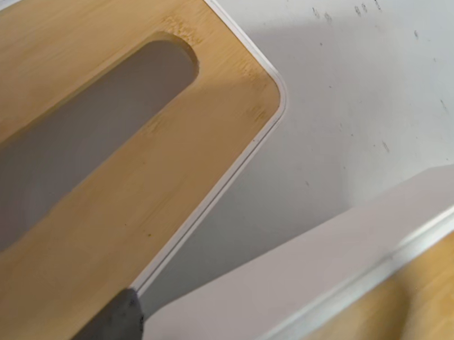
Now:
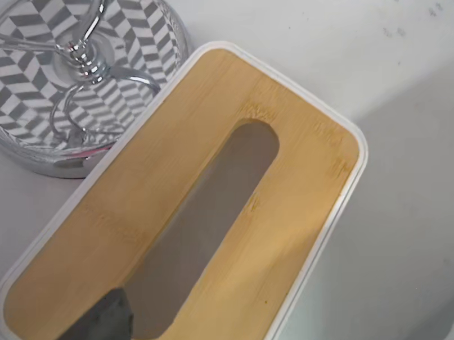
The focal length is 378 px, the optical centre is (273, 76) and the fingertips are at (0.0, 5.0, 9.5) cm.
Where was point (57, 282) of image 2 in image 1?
out of view
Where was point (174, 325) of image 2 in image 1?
[22, 243]
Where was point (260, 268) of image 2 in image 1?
[150, 196]
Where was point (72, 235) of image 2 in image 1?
out of view
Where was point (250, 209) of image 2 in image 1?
[151, 130]
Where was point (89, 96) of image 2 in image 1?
out of view
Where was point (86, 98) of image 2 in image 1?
out of view
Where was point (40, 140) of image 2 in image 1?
out of view
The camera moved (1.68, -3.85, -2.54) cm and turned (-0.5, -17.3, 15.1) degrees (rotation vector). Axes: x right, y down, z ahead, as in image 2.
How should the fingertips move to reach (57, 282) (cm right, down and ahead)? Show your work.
In image 1: out of view, so can't triangulate
Depth: about 17.2 cm
Right of the camera: about -9.9 cm
Down from the camera: about 8.8 cm
Offset = (right, down, depth) - fingertips = (-9.9, 8.8, 17.2) - (0.0, 5.0, 9.5) = (-9.9, 3.8, 7.7) cm
Would closing now pinch that exact spot? no
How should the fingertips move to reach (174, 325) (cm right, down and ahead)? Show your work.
In image 1: (22, 243)
Lens distortion: small, but non-square pixels can throw off triangulation
Depth: about 17.2 cm
Right of the camera: about -4.6 cm
Down from the camera: about 10.6 cm
Offset = (right, down, depth) - fingertips = (-4.6, 10.6, 17.2) - (0.0, 5.0, 9.5) = (-4.6, 5.6, 7.7) cm
Would closing now pinch that exact spot? no
